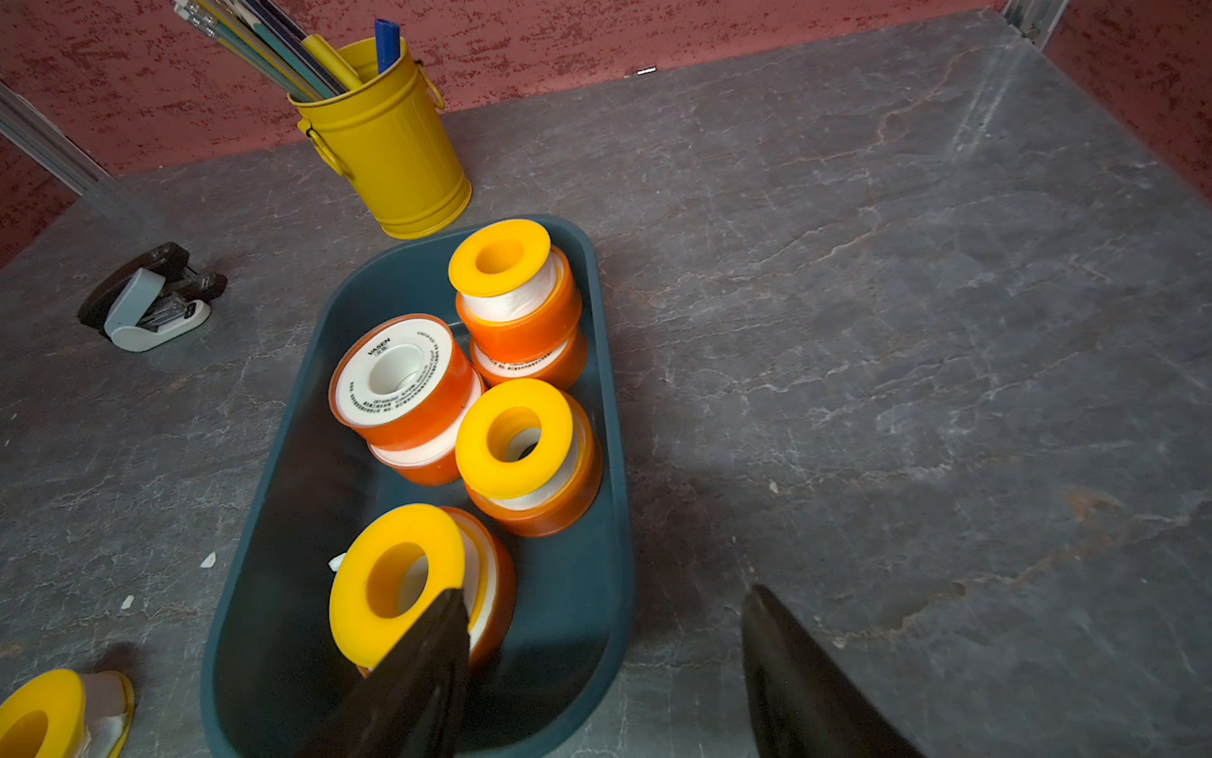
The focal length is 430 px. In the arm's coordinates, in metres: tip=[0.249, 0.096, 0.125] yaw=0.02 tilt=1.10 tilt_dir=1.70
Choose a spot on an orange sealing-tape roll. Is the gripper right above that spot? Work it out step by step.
Orange sealing-tape roll: pixel (401, 377)
Where the gripper would land: (631, 639)
Error right in the image ≈ -0.132 m
Error up in the image ≈ 0.127 m
Image right, in the arm's axes = (cos(yaw), sin(yaw)) = (cos(0.02), sin(0.02)) = (1.000, 0.020)
Image up, in the arm's axes = (-sin(yaw), cos(yaw)) = (-0.020, 1.000)
Move = error right × image right + error up × image up = -0.132 × (1.000, 0.020) + 0.127 × (-0.020, 1.000) = (-0.135, 0.124) m
Target = tip + move = (0.249, 0.096) + (-0.135, 0.124) = (0.114, 0.220) m
Distance to move = √((-0.135)² + 0.124²) = 0.183 m
Lined up (within 0.02 m)? 0.183 ≥ 0.02, so no
